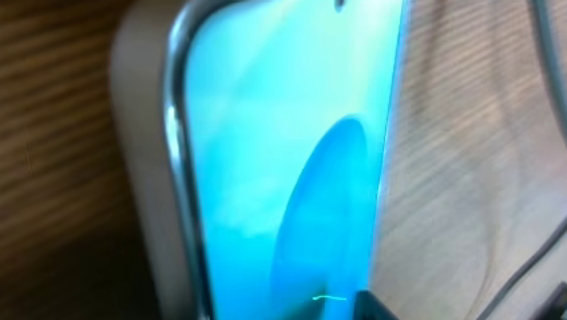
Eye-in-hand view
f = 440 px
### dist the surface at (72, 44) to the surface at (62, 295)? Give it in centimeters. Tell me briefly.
Approximately 4.3 cm.

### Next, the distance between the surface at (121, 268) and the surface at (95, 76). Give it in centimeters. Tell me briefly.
approx 3.6 cm

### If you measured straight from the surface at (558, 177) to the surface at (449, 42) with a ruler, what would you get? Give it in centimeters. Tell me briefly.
Somewhere around 20.0 cm.

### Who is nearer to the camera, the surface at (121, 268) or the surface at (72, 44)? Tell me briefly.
The surface at (72, 44), I think.

